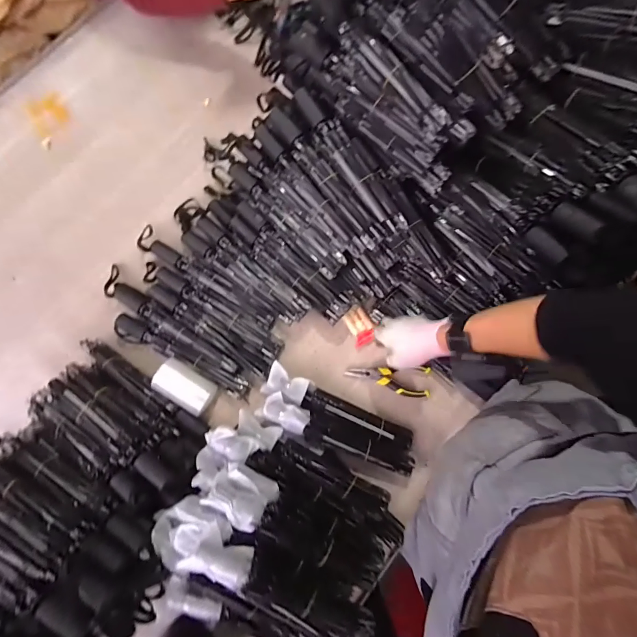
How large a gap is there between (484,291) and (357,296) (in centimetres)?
21.6

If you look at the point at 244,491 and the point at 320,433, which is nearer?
the point at 244,491

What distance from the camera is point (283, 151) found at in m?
0.624

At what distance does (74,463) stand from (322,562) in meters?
0.409

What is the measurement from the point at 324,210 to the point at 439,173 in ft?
0.625

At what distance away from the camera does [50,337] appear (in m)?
0.747

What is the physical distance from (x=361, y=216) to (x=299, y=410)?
0.341 m

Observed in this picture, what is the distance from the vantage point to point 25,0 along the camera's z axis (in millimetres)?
1390

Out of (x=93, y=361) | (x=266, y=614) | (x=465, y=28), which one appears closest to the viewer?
(x=465, y=28)

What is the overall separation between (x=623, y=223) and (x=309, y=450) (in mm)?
560

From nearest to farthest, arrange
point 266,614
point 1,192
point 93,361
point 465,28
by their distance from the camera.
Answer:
point 465,28, point 266,614, point 93,361, point 1,192

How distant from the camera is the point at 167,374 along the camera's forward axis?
64.5 centimetres

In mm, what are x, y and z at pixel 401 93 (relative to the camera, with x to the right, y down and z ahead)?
(116, -317, 519)

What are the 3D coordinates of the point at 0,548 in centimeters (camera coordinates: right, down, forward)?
(-42.2, 30.6, 49.1)

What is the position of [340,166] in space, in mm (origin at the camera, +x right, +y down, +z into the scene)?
(35, -243, 590)

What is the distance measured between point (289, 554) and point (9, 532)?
384 mm

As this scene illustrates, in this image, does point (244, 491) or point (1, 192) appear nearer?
point (244, 491)

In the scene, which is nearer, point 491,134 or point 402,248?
point 491,134

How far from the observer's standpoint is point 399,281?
683 millimetres

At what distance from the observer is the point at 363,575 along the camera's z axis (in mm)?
553

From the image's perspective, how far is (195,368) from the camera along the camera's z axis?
0.665 m

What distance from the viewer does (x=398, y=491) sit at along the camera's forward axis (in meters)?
0.661

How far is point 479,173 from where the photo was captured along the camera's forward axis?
58.7 cm
